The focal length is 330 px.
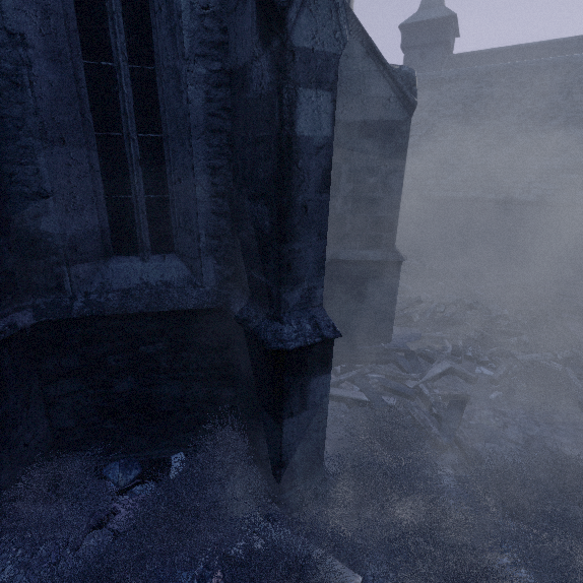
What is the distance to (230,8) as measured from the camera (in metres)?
2.78

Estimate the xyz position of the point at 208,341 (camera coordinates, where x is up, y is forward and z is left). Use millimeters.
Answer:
(-583, 3831, 974)

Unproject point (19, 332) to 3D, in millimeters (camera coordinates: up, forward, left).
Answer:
(-407, 3248, 2724)

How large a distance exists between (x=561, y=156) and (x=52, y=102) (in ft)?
53.6

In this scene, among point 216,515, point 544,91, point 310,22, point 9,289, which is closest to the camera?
point 310,22

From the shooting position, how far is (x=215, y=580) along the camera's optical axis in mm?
3177

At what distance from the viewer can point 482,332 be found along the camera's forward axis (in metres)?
7.56

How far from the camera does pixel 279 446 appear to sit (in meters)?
3.40

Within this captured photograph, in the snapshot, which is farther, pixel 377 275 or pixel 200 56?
pixel 377 275

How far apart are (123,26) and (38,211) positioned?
203 cm

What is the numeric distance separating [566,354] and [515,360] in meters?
1.26

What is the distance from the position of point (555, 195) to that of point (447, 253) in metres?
4.13

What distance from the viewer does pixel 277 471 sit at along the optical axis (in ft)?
11.6

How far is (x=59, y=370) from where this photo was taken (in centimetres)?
353

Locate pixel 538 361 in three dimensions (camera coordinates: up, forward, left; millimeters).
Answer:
(-1417, 6802, -5079)

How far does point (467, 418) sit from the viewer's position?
5379 millimetres

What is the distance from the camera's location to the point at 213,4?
2.80 m

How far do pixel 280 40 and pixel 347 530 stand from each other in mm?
4592

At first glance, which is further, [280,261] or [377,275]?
[377,275]

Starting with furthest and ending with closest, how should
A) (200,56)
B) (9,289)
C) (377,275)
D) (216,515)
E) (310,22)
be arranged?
(377,275)
(216,515)
(9,289)
(200,56)
(310,22)

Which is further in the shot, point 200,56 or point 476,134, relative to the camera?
point 476,134

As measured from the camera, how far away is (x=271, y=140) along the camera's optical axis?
262 cm

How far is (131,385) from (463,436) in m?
4.60
